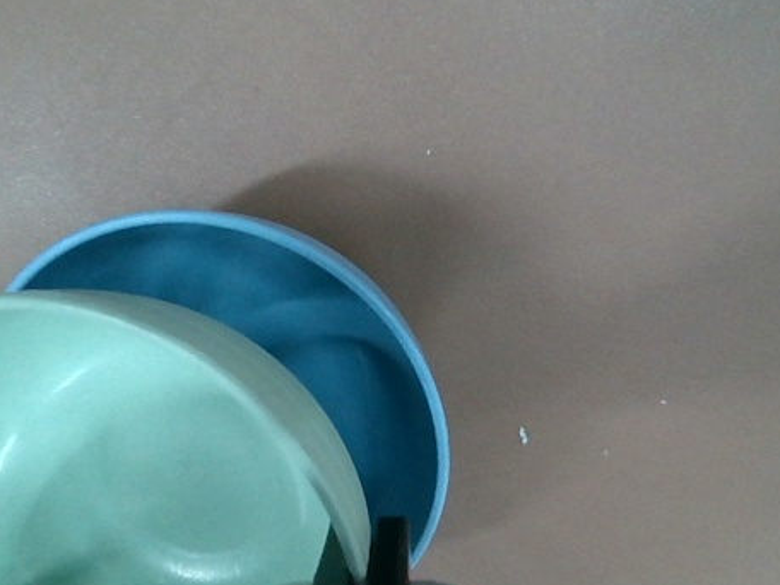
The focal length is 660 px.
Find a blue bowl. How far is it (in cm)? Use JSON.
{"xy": [308, 330], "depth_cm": 20.5}
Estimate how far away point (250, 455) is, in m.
0.180
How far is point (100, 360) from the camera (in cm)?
16.9
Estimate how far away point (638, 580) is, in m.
0.236
